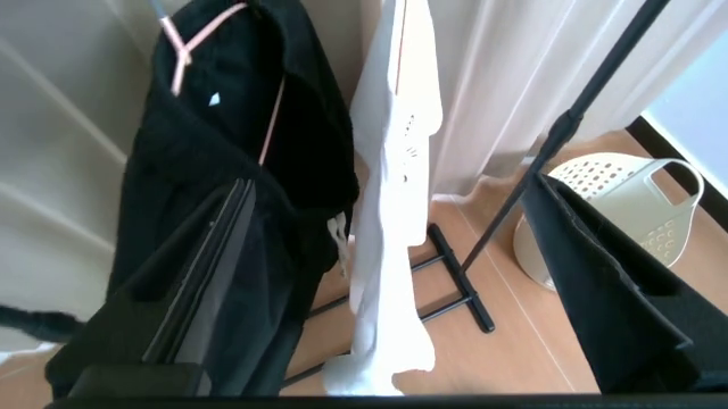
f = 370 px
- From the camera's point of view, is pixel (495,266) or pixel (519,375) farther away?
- pixel (495,266)
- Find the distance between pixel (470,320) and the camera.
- 118.0 centimeters
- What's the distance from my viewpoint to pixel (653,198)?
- 109.1 centimeters
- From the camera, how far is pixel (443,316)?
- 119.3 centimeters
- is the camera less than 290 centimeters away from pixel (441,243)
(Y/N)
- Y
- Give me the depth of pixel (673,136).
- 137.0 centimeters
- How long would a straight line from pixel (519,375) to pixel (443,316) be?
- 27.4 centimeters
